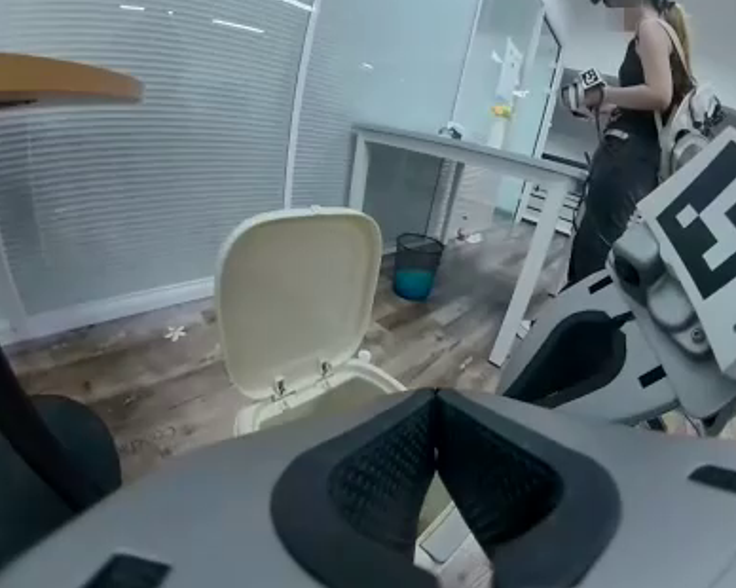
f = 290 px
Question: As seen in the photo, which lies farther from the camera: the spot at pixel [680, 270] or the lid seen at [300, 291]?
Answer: Depth comparison of the spot at pixel [680, 270] and the lid seen at [300, 291]: the farther is the lid seen at [300, 291].

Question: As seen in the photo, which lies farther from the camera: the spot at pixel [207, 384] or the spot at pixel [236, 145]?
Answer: Depth comparison of the spot at pixel [207, 384] and the spot at pixel [236, 145]: the farther is the spot at pixel [236, 145].

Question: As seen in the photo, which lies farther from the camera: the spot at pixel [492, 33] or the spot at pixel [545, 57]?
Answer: Depth comparison of the spot at pixel [492, 33] and the spot at pixel [545, 57]: the farther is the spot at pixel [545, 57].

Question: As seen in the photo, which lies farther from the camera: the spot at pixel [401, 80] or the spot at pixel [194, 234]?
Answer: Depth comparison of the spot at pixel [401, 80] and the spot at pixel [194, 234]: the farther is the spot at pixel [401, 80].

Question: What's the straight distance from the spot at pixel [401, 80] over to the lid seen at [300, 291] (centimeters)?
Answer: In the real scene, the spot at pixel [401, 80] and the lid seen at [300, 291] are separated by 144.5 centimetres, point to point.

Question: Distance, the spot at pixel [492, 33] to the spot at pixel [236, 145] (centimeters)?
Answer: A string stretched from the spot at pixel [492, 33] to the spot at pixel [236, 145] would measure 190.8 centimetres.

